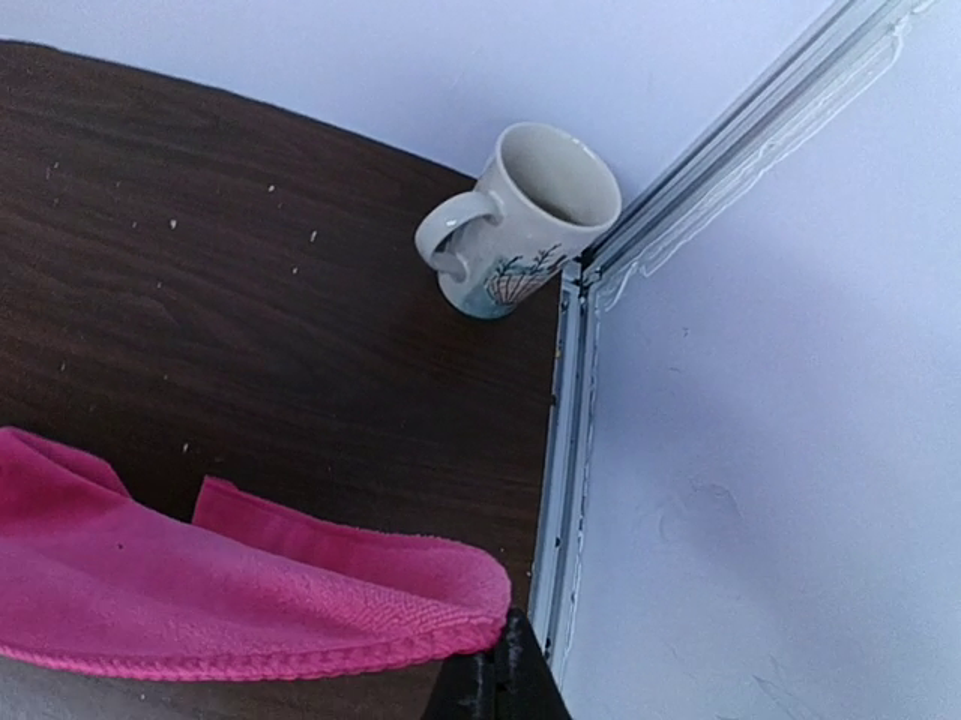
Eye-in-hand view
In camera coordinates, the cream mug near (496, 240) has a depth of 12.5 inches.
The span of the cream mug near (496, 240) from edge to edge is 3.0 inches.
